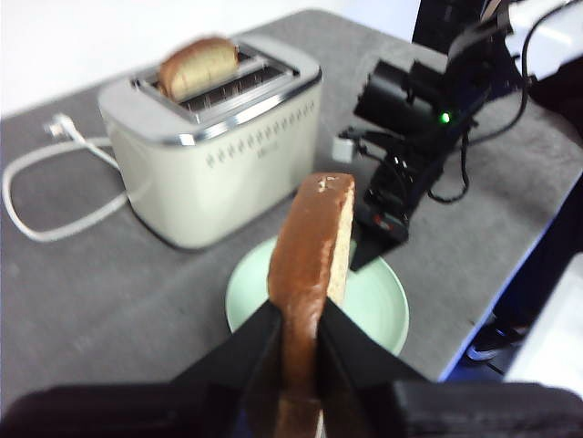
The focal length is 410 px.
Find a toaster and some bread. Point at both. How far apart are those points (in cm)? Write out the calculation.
Toaster: at (211, 159), depth ≈ 42.2 cm
Bread: at (209, 59), depth ≈ 43.8 cm
Difference in the image plane ≈ 10.7 cm
Depth difference = 43.8 − 42.2 = 1.6 cm
Total distance = √(difference in the image plane² + depth difference²) = √(10.7² + 1.6²) = 10.8 cm
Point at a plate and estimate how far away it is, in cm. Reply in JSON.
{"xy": [375, 300], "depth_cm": 47.9}
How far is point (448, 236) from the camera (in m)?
0.57
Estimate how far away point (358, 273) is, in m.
0.50
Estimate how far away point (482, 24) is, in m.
0.39
